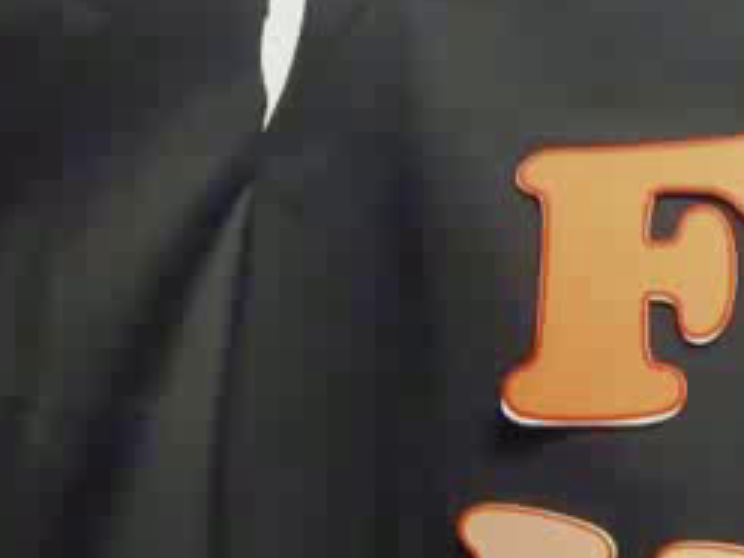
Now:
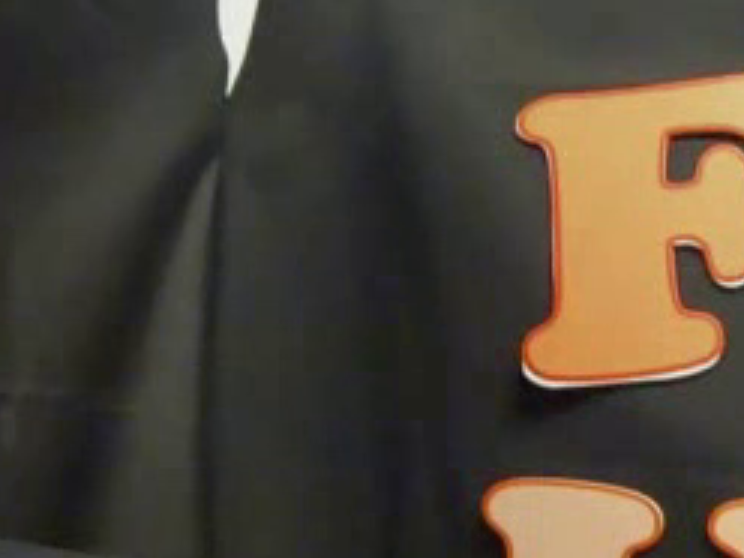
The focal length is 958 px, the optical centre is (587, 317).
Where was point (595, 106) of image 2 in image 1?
[590, 161]
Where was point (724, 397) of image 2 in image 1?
[682, 445]
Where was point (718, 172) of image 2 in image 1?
[697, 232]
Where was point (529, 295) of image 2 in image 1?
[515, 337]
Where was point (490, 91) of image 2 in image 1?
[497, 141]
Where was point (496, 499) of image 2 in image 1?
[472, 521]
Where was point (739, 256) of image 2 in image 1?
[708, 314]
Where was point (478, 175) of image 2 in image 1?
[480, 220]
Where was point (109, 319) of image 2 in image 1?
[134, 338]
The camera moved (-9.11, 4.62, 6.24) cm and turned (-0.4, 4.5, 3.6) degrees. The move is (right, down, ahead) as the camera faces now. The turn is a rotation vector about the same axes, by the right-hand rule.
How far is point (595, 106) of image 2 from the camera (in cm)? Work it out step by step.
Same point in image 1: (590, 161)
Lens distortion: too large to triangulate
Estimated depth ≈ 89.5 cm
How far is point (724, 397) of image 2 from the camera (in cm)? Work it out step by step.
Same point in image 1: (682, 445)
Lens distortion: too large to triangulate
Estimated depth ≈ 79.8 cm
